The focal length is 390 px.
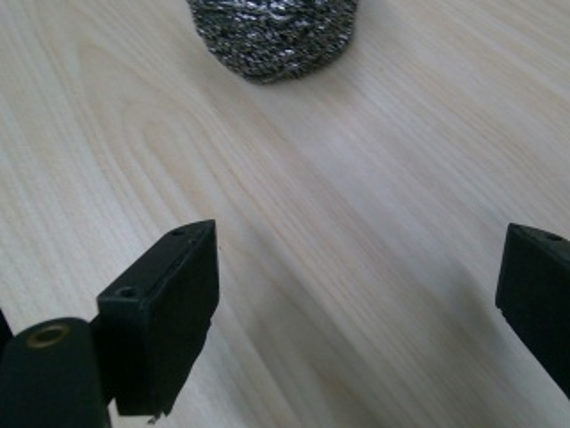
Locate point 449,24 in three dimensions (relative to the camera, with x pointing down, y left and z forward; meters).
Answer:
(-0.072, -0.063, 0.142)

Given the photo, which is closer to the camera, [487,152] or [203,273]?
[203,273]

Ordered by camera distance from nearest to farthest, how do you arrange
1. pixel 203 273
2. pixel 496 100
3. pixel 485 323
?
pixel 203 273 → pixel 485 323 → pixel 496 100

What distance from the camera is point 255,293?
0.397 ft

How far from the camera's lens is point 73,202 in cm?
14.3

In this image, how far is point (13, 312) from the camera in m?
0.133

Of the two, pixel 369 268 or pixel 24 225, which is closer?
pixel 369 268

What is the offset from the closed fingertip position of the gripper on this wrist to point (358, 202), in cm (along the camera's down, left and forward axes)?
(-1.0, -0.5, 1.3)

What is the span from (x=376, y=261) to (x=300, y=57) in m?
0.073

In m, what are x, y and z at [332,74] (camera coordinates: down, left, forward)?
(-0.052, -0.018, 0.143)

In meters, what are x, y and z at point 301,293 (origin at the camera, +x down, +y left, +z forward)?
(0.024, -0.005, 0.119)

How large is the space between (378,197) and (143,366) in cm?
8.5

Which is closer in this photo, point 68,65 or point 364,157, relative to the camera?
point 364,157

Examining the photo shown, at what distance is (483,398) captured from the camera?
100 millimetres

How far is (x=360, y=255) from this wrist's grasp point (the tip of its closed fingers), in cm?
1.1

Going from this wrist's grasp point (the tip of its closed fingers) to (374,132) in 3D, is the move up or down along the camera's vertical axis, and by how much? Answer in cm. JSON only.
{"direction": "up", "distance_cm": 3.4}

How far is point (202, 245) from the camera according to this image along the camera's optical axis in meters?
0.084

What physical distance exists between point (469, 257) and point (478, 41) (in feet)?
0.270

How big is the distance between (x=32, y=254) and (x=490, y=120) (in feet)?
0.531

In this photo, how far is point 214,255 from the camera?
3.59 inches

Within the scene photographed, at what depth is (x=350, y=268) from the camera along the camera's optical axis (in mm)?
118

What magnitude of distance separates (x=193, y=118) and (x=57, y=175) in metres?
0.053

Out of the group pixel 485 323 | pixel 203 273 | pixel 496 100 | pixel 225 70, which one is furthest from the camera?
pixel 225 70

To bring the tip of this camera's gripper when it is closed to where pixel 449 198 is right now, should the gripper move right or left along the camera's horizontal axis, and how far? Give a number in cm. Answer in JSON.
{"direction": "right", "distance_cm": 3.4}

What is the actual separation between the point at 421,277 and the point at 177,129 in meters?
0.100

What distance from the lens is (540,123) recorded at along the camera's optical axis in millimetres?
122

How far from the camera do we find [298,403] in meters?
0.109
